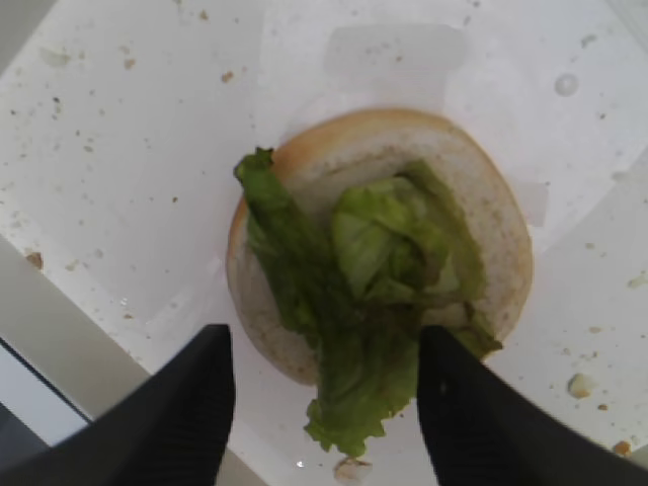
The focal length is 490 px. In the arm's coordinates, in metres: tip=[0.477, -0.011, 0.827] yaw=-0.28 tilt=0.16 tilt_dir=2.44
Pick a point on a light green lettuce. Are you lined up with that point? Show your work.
Light green lettuce: at (375, 294)
Where the gripper would land: (330, 346)
Gap right in the image ~ 0.011 m
Gap up in the image ~ 0.013 m
Image right, in the arm's axes = (cos(yaw), sin(yaw)) = (cos(-0.28), sin(-0.28)) = (0.961, -0.276)
Image up, in the arm's axes = (-sin(yaw), cos(yaw)) = (0.276, 0.961)
Move = gap right * image right + gap up * image up = 0.011 * (0.961, -0.276) + 0.013 * (0.276, 0.961) = (0.014, 0.009) m
Goal = tip + move = (0.477, -0.011) + (0.014, 0.009) = (0.491, -0.002) m
Length of the move = sqrt(0.014**2 + 0.009**2) = 0.017 m
Lined up (within 0.02 m)? 0.017 < 0.02, so yes
